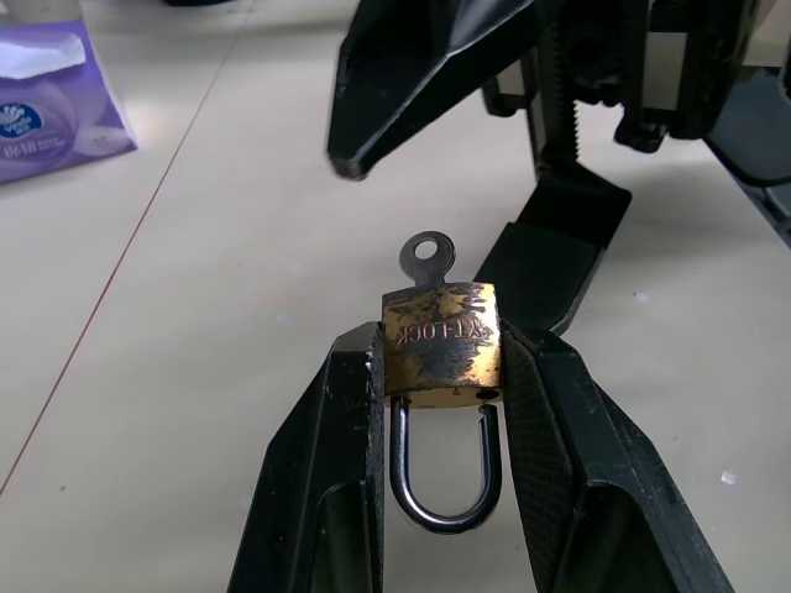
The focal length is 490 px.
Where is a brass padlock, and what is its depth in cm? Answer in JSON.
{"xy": [440, 326], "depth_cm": 9.3}
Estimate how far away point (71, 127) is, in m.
0.310
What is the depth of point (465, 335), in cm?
9.2
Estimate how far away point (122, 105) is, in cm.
38.9
